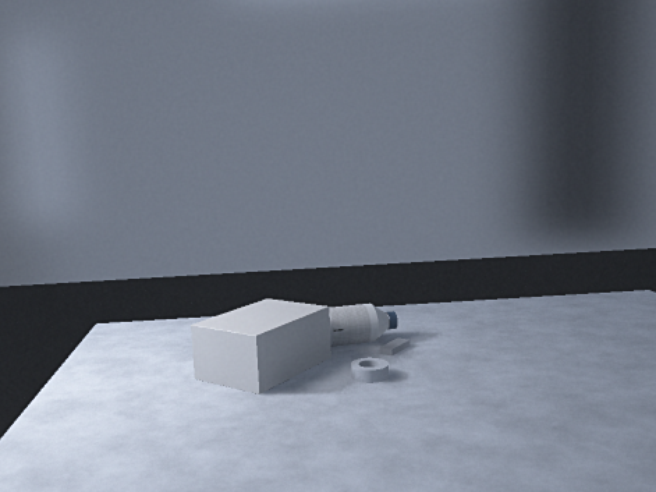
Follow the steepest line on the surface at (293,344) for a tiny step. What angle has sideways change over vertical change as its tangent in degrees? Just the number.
0
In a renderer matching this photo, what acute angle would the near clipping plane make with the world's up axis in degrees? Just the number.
9
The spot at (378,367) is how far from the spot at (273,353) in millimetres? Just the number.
149
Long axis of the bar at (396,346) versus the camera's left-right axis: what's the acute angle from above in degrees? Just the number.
56
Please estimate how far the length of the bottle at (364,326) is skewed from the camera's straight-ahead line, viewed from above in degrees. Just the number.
73
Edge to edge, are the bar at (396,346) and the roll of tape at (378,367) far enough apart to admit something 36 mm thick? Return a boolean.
true
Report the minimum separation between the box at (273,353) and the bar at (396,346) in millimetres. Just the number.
78
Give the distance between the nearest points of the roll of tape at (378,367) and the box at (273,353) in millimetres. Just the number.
68
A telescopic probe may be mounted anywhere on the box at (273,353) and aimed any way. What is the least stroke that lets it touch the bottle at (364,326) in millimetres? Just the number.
18
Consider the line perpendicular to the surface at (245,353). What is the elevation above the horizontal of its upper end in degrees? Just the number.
0
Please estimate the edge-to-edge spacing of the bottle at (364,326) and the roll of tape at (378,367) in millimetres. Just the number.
104
